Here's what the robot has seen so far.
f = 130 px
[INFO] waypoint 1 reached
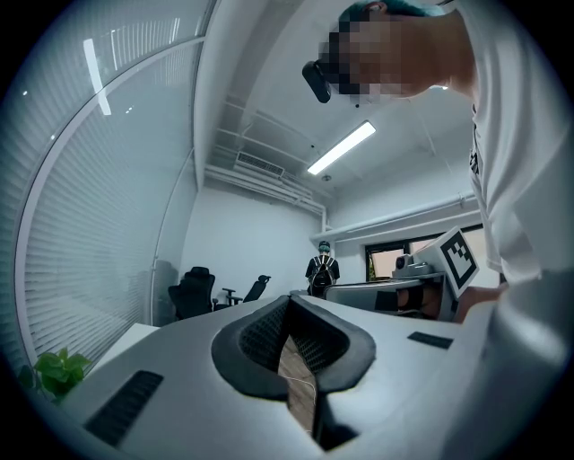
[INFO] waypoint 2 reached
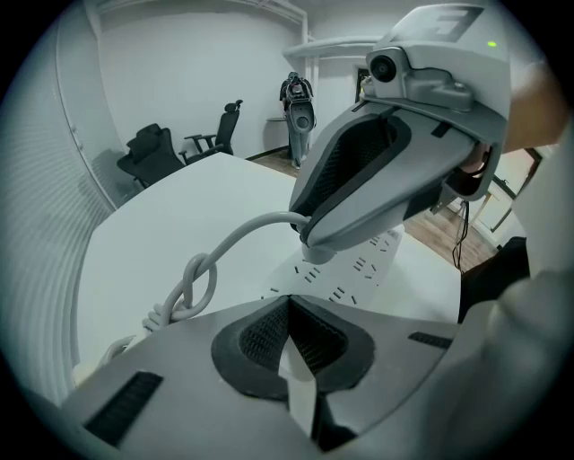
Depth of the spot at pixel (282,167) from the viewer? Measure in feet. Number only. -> 7.3
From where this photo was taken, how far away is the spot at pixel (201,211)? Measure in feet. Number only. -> 0.8
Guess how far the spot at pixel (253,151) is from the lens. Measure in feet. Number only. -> 7.7
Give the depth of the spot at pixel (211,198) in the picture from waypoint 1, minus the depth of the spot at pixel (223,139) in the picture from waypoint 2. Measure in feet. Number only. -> 3.3
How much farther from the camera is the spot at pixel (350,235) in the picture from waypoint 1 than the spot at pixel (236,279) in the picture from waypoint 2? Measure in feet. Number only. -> 9.3
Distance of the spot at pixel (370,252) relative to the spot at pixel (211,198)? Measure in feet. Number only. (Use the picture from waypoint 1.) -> 12.0
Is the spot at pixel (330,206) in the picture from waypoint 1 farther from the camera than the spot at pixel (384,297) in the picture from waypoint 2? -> Yes
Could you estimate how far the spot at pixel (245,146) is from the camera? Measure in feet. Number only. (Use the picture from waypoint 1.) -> 7.9
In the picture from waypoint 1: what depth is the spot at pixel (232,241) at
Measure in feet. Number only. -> 8.3
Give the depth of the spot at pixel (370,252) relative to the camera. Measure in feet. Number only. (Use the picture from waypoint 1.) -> 9.2
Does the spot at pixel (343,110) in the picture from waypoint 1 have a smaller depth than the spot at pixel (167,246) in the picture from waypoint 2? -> No
